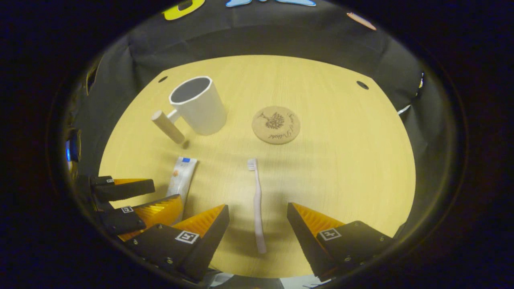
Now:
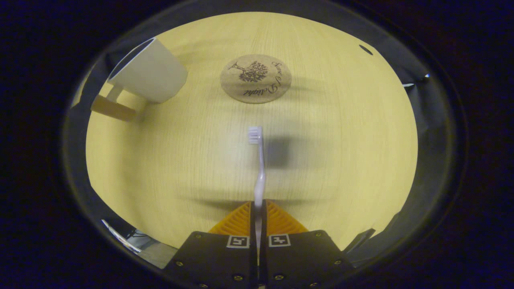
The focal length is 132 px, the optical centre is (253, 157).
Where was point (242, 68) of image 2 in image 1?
[267, 117]
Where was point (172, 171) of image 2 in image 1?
[208, 187]
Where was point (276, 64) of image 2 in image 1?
[290, 115]
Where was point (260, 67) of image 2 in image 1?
[279, 117]
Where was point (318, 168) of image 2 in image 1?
[320, 189]
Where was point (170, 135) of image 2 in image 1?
[211, 160]
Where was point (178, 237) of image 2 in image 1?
hidden
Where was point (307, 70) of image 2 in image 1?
[312, 119]
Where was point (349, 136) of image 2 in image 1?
[343, 165]
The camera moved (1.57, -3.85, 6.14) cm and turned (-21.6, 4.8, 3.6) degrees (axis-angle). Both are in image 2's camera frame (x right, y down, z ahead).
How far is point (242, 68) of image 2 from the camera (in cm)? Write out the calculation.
In image 1: (267, 117)
Lens distortion: too large to triangulate
Depth ~ 14.9 cm
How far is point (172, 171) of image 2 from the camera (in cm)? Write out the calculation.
In image 1: (208, 187)
Lens distortion: too large to triangulate
Depth ~ 15.5 cm
